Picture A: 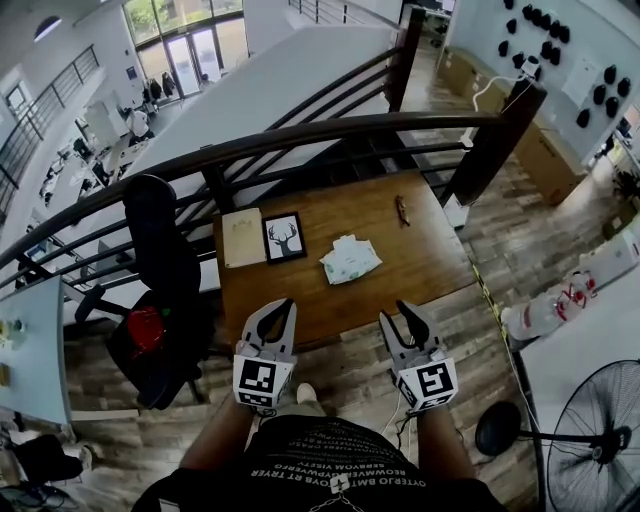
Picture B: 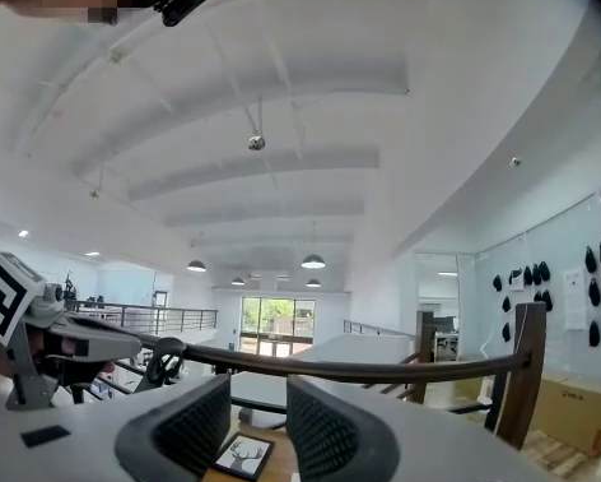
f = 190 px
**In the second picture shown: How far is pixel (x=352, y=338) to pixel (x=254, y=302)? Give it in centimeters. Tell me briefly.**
Roughly 487 centimeters in a straight line.

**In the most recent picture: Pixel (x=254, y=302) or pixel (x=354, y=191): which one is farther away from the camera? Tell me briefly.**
It's pixel (x=254, y=302).

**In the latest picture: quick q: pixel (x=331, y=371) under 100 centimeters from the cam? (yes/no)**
Yes.

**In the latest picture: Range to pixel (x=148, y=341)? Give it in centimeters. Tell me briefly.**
It's roughly 71 centimeters from the lens.

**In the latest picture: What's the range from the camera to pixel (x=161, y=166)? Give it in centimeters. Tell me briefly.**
It's roughly 300 centimeters from the lens.

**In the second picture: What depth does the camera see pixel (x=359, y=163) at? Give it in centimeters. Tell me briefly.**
The depth is 329 centimeters.

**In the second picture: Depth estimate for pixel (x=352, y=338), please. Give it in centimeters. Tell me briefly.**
Around 204 centimeters.

